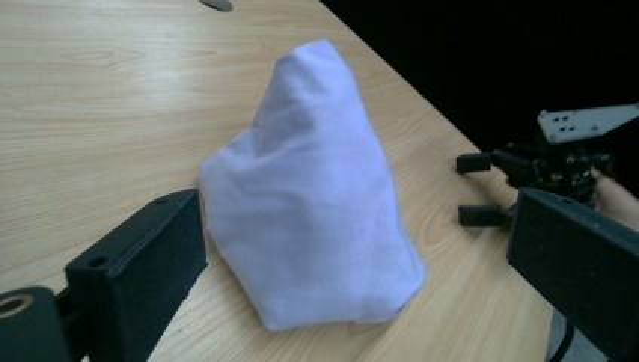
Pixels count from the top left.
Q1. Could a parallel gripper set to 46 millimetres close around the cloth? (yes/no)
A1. No.

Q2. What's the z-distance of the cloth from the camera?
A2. About 163 millimetres.

